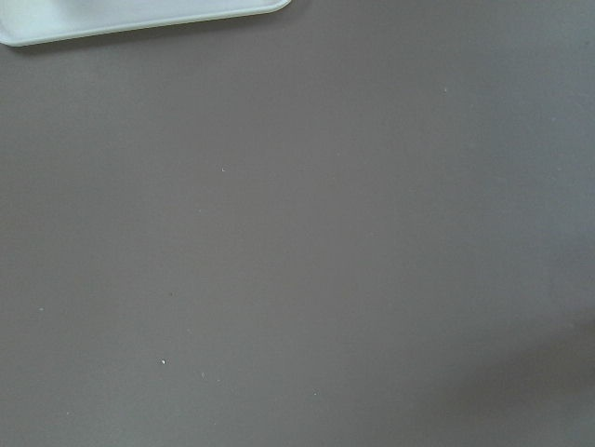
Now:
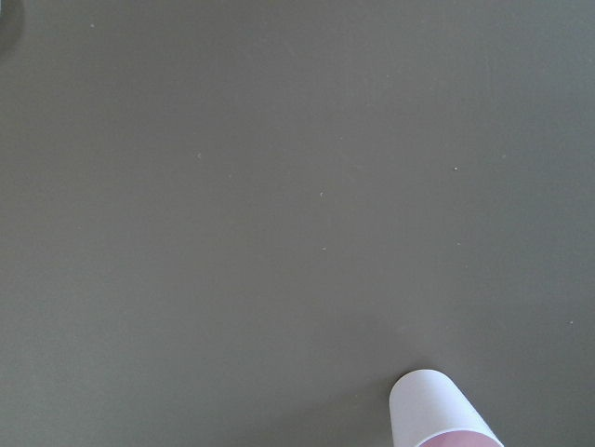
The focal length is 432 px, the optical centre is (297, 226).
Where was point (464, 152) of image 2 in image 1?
out of view
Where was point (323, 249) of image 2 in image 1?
[563, 166]
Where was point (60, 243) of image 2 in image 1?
[326, 167]
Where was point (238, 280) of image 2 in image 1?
[484, 198]
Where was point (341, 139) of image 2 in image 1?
[572, 70]
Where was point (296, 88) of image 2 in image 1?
[531, 33]
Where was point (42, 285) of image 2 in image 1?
[305, 206]
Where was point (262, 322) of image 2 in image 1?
[507, 240]
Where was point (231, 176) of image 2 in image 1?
[477, 104]
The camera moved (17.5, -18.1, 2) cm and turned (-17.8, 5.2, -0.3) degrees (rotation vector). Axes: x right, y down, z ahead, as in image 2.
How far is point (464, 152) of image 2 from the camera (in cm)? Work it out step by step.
Match in image 1: out of view, so can't triangulate
Depth ≈ 31.7 cm
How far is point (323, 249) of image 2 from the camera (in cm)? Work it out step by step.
Match in image 1: (563, 166)
Lens distortion: small
Without the rotation = (563, 166) rotated by (17.8, -5.2, 0.3) degrees = (534, 27)
Shift in y = 27 - 249 = -222 px
Pixels from centre = 27 - 226 = -199 px
Depth = (focal length · move down - pixels from centre · move ahead) / shift = (432 · (-18.1) - (-199) · 2) / (-222) = (-7819.2 - (-398)) / (-222) = -7421.2 / (-222) = 33.4 cm
